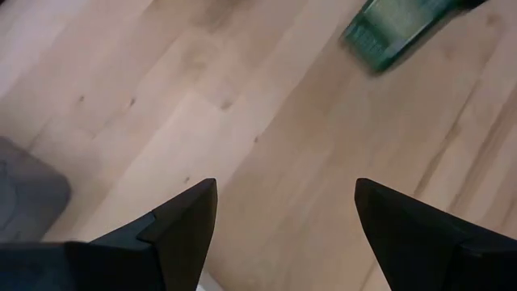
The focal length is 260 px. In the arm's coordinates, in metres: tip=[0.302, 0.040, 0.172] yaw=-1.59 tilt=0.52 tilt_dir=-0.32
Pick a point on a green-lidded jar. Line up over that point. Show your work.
Green-lidded jar: at (392, 23)
Spot straight below the gripper: (243, 189)
Offset right in the picture ≈ 0.152 m
Offset up in the picture ≈ 0.175 m
Picture right, in the arm's axes = (cos(yaw), sin(yaw)) = (cos(-1.59), sin(-1.59)) = (-0.019, -1.000)
Picture up, in the arm's axes = (-sin(yaw), cos(yaw)) = (1.000, -0.019)
Move = offset right * picture right + offset up * picture up = 0.152 * (-0.019, -1.000) + 0.175 * (1.000, -0.019) = (0.172, -0.155) m
Goal = tip + move = (0.302, 0.040) + (0.172, -0.155) = (0.474, -0.115) m
Length of the move = sqrt(0.172^2 + (-0.155)^2) = 0.232 m
Lined up to begin with (within 0.02 m)? 0.232 >= 0.02, so no
